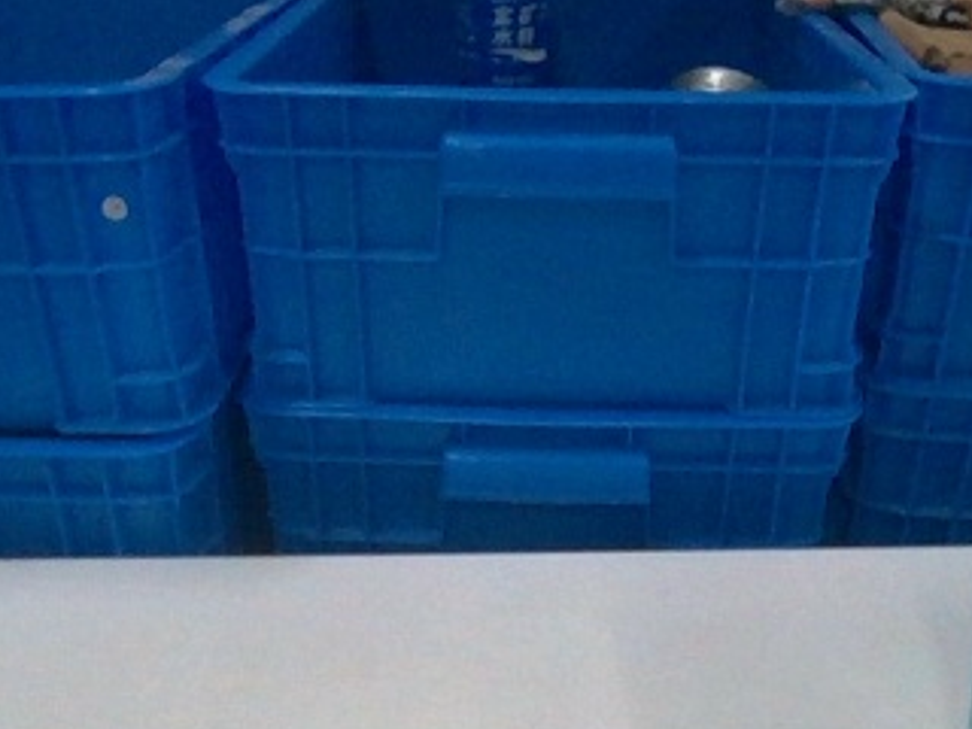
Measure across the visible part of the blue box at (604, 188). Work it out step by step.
True size ≈ 28.9 cm
Edge pixels: (241, 188), (876, 188)
Size in pixels = 876 − 241 = 635 px
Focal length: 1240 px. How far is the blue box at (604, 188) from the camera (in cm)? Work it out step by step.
Distance = focal length × true size / size in pixels = 1240 × 28.9 / 635 = 56.4 cm
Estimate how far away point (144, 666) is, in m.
0.519
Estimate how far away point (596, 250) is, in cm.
57.1
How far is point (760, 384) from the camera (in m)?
0.608
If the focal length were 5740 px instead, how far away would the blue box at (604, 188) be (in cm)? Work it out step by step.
Distance = focal length × true size / size in pixels = 5740 × 28.9 / 635 = 261.2 cm
